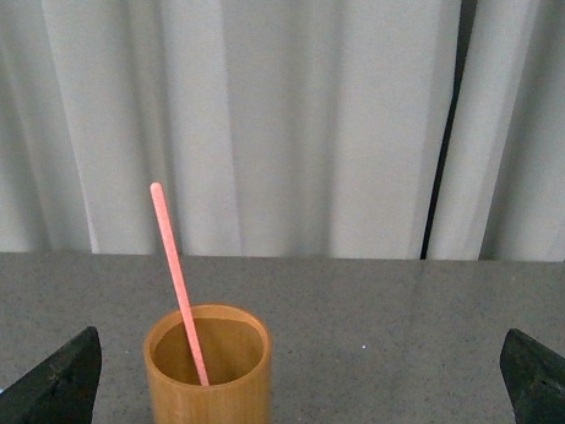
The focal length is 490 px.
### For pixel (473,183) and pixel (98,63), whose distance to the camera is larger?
pixel (473,183)

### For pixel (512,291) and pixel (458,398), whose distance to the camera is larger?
pixel (512,291)

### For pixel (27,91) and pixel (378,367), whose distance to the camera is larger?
pixel (27,91)

